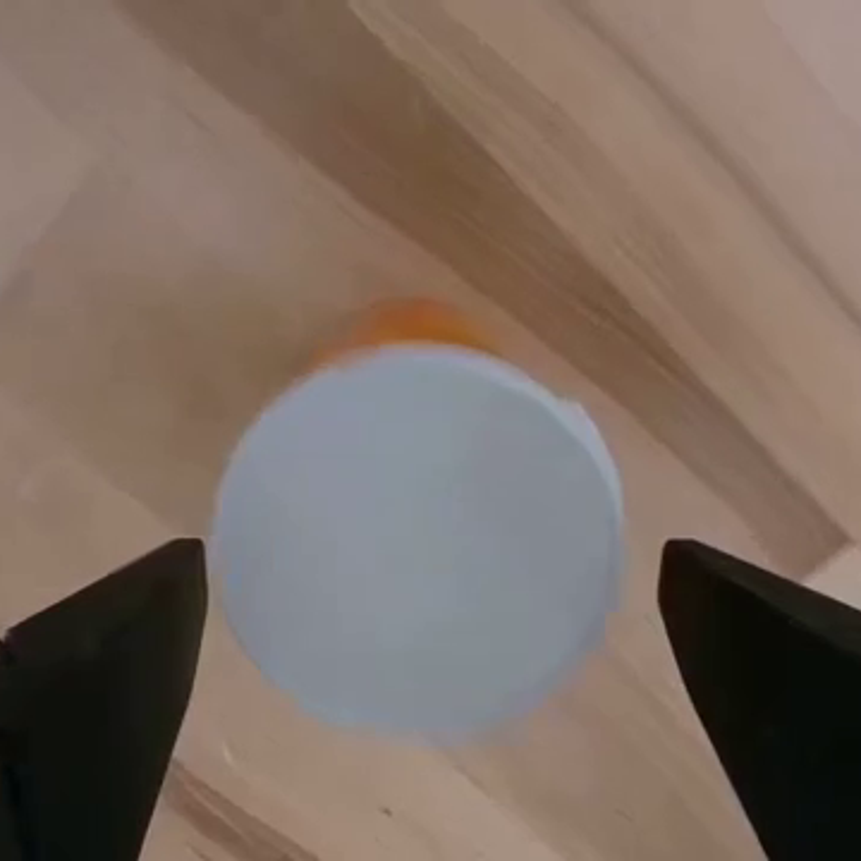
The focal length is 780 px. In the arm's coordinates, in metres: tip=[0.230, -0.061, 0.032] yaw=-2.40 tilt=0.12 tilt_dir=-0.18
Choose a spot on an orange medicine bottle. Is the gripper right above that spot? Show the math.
Orange medicine bottle: at (414, 539)
Where the gripper would land: (444, 566)
Offset right in the image ~ -0.004 m
Offset up in the image ~ 0.015 m
Image right, in the arm's axes = (cos(yaw), sin(yaw)) = (cos(-2.40), sin(-2.40)) = (-0.737, -0.675)
Image up, in the arm's axes = (-sin(yaw), cos(yaw)) = (0.675, -0.737)
Move = offset right * image right + offset up * image up = -0.004 * (-0.737, -0.675) + 0.015 * (0.675, -0.737) = (0.013, -0.008) m
Target = tip + move = (0.230, -0.061) + (0.013, -0.008) = (0.243, -0.069) m
Length of the move = sqrt(0.013**2 + (-0.008)**2) = 0.015 m
Lined up (within 0.02 m)? 0.015 < 0.02, so yes
